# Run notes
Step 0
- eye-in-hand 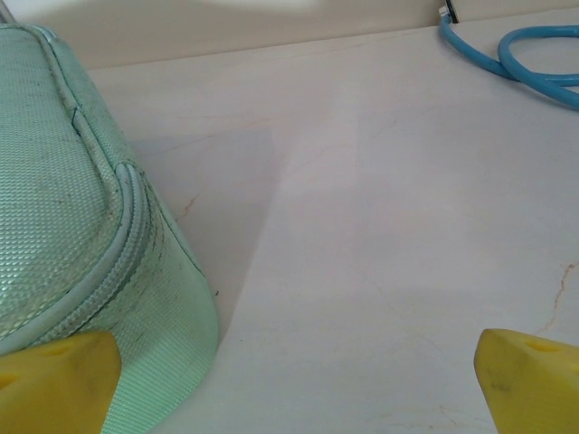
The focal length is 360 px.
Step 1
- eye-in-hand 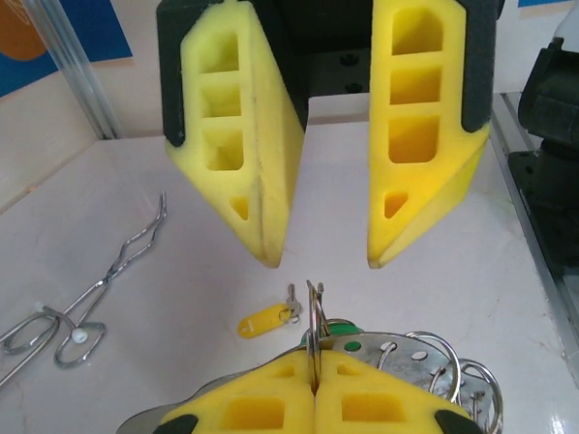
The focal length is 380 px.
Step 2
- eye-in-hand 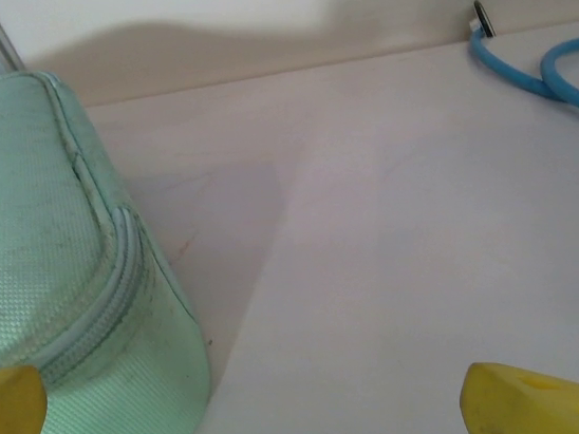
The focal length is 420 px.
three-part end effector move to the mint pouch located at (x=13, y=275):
0.070 m to the left; 0.008 m up; 0.034 m forward
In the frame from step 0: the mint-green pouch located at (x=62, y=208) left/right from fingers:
0.067 m to the left
